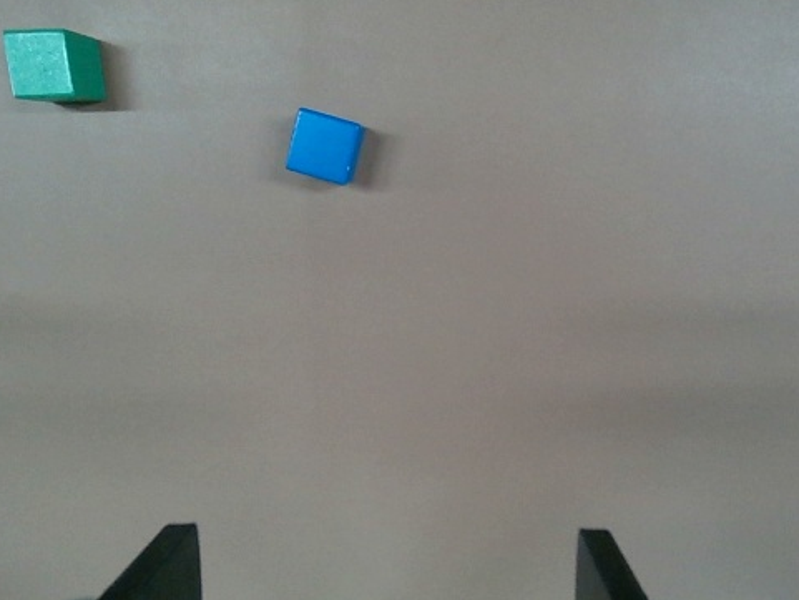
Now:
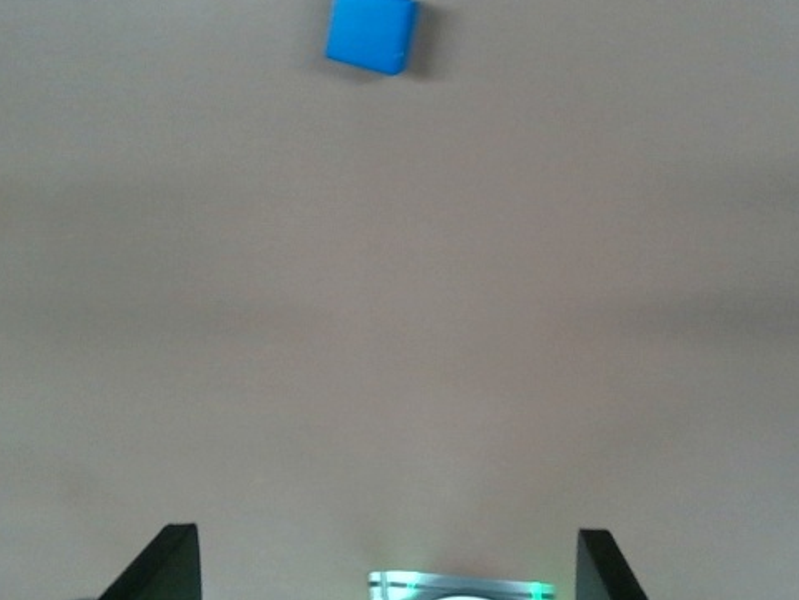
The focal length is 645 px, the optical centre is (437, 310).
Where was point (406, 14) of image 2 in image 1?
[355, 136]
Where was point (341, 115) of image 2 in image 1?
[295, 218]
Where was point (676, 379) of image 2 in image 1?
[592, 454]
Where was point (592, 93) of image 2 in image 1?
[509, 205]
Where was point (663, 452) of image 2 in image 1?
[585, 525]
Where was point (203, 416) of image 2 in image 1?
[145, 501]
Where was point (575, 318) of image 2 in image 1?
[501, 398]
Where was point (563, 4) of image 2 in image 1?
[484, 133]
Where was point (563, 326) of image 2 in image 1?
[491, 406]
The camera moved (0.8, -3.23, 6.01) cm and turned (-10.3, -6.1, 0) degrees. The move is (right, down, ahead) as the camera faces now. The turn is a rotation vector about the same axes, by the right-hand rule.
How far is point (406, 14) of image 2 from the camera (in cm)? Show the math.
Same point in image 1: (355, 136)
Lens distortion: small
With the camera's turn undone = (355, 136) rotated by (10.3, 6.1, 0) degrees = (421, 6)
Parallax in x = 421 - 406 = 15 px
Pixels from centre = 421 - 437 = -16 px
Depth = (focal length · move right - pixels from centre · move ahead) / parallax = (645 · 0.8 - (-16) · 6.01) / 15 = (516 - (-96.16)) / 15 = 612.16 / 15 = 40.8 cm
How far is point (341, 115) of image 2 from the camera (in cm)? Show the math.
Same point in image 1: (295, 218)
Lens distortion: small
With the camera's turn undone = (295, 218) rotated by (10.3, 6.1, 0) degrees = (361, 98)
Parallax in x = 361 - 341 = 20 px
Pixels from centre = 361 - 437 = -76 px
Depth = (focal length · move right - pixels from centre · move ahead) / parallax = (645 · 0.8 - (-76) · 6.01) / 20 = (516 - (-456.76)) / 20 = 972.76 / 20 = 48.6 cm
